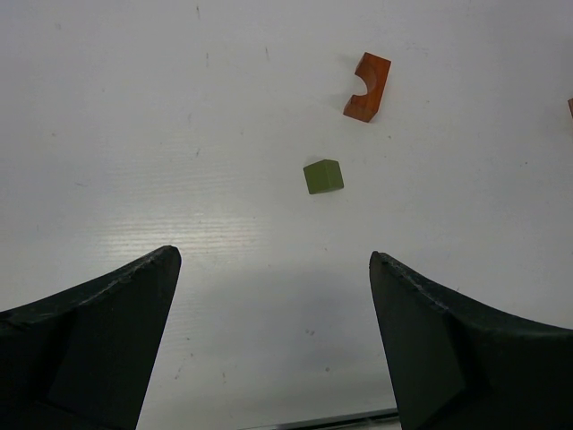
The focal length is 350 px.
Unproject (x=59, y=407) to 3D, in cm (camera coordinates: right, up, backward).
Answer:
(-4.9, -4.1, -7.5)

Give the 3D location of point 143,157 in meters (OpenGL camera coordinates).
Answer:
(-0.142, 0.061, -0.349)

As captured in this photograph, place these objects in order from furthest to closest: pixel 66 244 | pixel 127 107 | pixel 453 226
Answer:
pixel 453 226
pixel 127 107
pixel 66 244

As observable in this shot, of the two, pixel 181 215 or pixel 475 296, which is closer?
pixel 181 215

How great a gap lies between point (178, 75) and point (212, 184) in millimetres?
120

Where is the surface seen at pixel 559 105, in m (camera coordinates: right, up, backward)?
(0.325, 0.135, -0.415)

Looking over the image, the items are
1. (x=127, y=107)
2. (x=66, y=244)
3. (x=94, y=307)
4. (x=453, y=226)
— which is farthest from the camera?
(x=453, y=226)

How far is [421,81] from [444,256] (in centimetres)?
19.9

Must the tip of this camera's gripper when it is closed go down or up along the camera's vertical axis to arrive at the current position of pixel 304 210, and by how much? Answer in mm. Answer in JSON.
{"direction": "up", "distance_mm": 24}

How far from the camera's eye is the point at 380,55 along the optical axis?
1.295ft

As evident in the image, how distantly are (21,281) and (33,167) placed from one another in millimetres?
108

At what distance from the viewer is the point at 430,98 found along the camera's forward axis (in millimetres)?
396

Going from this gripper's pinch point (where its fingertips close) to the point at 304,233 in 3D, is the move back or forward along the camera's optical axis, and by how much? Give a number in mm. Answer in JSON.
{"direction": "forward", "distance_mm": 210}

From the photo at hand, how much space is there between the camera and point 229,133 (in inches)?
14.27

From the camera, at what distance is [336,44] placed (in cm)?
39.0

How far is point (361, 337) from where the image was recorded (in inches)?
13.92

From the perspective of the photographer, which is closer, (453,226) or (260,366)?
(260,366)

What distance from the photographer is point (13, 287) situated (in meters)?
0.321

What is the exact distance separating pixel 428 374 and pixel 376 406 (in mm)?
303

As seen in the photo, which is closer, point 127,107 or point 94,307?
point 94,307

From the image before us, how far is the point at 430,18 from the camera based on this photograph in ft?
1.340

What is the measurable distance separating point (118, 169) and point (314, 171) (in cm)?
19.5

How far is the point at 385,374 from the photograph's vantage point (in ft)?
1.154

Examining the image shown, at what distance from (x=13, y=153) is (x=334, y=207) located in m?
0.318

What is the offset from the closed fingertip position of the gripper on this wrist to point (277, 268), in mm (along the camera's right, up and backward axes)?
(-2, -33, -203)

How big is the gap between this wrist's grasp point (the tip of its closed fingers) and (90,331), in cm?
7.7

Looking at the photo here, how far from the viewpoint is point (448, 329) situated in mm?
77
